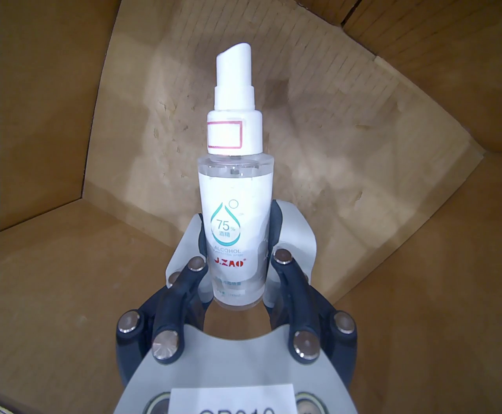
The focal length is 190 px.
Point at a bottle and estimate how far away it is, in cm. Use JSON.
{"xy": [236, 173], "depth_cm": 8.4}
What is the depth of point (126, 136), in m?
0.156
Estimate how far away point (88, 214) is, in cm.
17.2
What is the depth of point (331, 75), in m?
0.121
